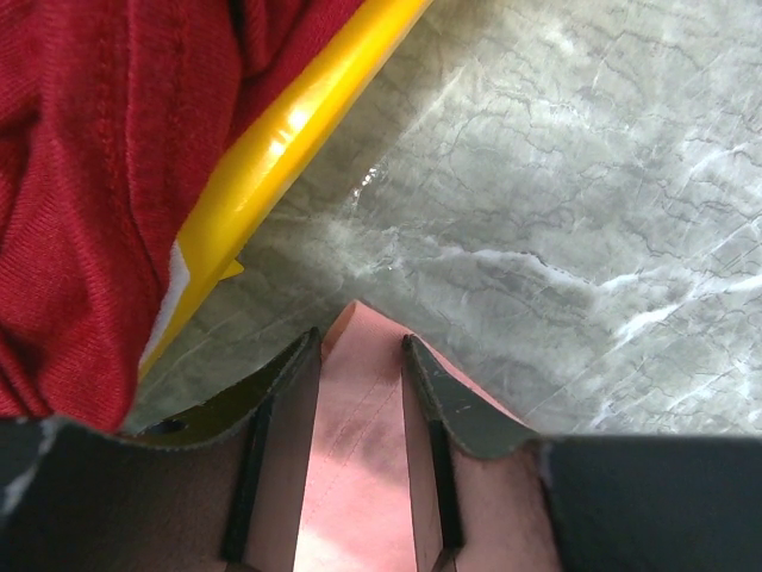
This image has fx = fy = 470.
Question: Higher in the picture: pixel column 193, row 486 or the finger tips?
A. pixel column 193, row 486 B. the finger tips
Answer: B. the finger tips

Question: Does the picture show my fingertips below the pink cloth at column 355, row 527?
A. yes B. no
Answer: B. no

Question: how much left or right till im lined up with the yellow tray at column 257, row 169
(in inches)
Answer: left 0.6 in

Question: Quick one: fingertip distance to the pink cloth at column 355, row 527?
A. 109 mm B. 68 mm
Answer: B. 68 mm

